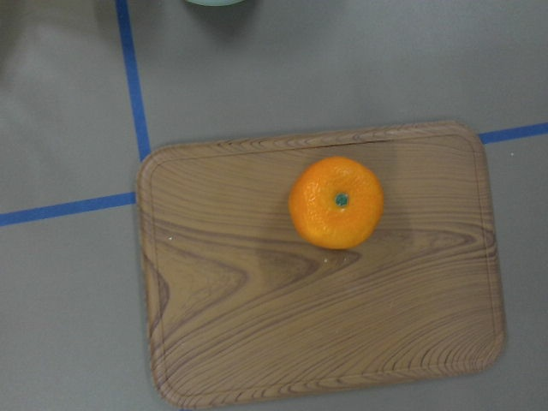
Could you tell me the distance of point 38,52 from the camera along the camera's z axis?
335 mm

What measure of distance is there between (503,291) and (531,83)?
192mm

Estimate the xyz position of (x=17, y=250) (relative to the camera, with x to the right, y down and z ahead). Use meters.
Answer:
(-0.210, 0.035, 0.325)

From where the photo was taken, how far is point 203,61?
1.131 ft

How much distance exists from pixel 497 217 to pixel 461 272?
2.49 inches

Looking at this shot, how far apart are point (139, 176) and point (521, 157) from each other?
336 millimetres

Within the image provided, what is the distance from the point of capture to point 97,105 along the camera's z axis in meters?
0.336

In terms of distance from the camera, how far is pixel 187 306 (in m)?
0.325

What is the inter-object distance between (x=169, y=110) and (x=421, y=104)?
22.2 cm

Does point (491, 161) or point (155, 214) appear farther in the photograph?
point (491, 161)

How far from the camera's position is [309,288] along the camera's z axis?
33.1cm

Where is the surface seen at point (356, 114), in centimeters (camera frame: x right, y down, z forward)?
(7.2, -8.2, 35.1)

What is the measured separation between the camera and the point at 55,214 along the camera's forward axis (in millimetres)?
328

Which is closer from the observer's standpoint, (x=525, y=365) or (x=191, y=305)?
(x=191, y=305)

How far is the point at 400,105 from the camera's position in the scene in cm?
35.4

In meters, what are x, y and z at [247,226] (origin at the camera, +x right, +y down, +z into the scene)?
(-0.022, 0.015, 0.329)

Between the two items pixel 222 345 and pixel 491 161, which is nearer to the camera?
pixel 222 345

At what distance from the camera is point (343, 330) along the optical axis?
33.1 centimetres

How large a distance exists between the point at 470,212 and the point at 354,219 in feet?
0.412

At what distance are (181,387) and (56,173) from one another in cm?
20.4

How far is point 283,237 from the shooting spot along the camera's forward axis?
1.086ft
